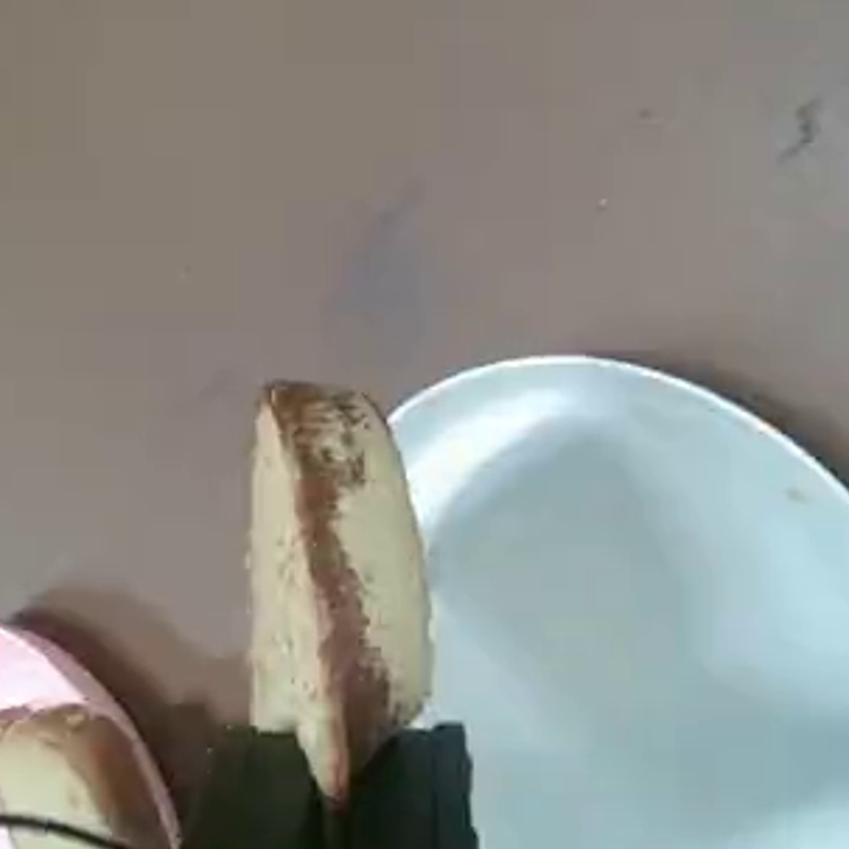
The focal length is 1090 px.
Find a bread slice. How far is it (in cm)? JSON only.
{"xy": [340, 609], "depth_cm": 13.5}
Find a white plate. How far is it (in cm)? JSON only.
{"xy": [701, 673], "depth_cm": 25.2}
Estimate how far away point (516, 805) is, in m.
0.29
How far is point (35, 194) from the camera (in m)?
0.40
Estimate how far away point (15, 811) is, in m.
0.42
